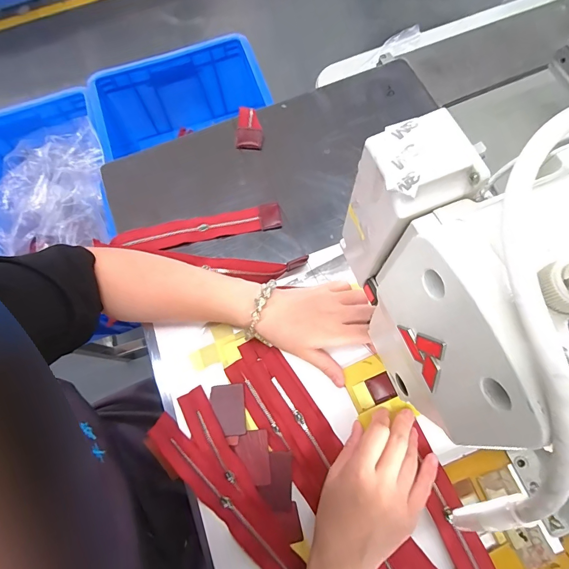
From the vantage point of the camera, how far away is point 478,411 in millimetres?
155

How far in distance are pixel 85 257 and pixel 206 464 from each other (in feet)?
0.819

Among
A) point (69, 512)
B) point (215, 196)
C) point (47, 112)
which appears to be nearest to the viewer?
point (69, 512)

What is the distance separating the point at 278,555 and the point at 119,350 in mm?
981

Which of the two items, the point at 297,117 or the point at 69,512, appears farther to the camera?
the point at 297,117

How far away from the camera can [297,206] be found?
0.441 meters

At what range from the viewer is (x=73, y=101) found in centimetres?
77.3

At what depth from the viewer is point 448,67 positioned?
526 mm

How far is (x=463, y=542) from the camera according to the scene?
1.059 feet

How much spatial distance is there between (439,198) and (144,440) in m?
0.460

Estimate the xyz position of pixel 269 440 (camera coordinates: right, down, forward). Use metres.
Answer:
(-0.016, 0.161, 0.357)

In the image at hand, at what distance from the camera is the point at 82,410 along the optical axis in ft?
1.002

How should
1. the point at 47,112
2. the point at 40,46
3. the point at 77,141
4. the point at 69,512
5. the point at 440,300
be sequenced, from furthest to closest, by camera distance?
1. the point at 40,46
2. the point at 47,112
3. the point at 77,141
4. the point at 69,512
5. the point at 440,300

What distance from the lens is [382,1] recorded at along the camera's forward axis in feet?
5.680

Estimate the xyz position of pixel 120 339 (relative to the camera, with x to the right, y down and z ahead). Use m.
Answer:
(-0.569, 0.191, 1.204)

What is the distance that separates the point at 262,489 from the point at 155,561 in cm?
14.7

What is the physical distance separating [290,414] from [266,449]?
0.042 meters

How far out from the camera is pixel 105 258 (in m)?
0.374

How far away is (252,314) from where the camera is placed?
344 mm

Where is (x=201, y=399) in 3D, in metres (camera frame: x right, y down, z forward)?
(-0.090, 0.125, 0.375)

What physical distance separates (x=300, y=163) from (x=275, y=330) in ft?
0.765

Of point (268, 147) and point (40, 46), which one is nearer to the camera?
point (268, 147)

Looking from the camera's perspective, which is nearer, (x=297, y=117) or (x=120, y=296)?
(x=120, y=296)
